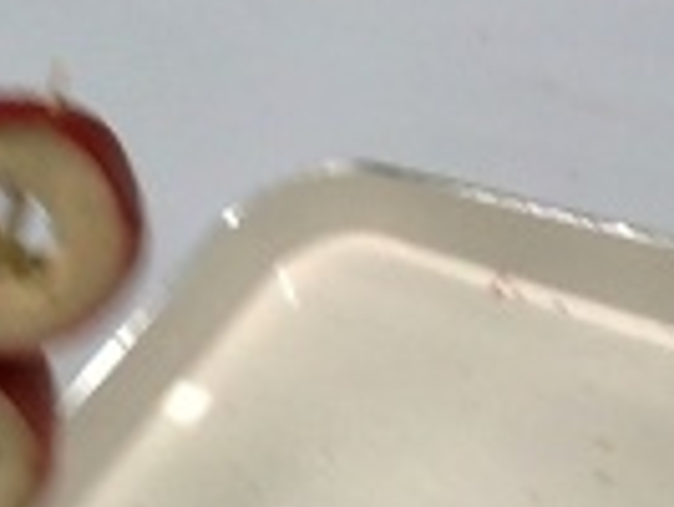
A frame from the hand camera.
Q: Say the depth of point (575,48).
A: 29 centimetres.
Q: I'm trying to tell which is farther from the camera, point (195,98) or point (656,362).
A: Point (195,98).
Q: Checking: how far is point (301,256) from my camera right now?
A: 28 centimetres.
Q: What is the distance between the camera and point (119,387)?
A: 26 centimetres.
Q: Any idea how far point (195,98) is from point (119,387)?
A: 12 centimetres.
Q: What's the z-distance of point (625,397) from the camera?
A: 21 centimetres.
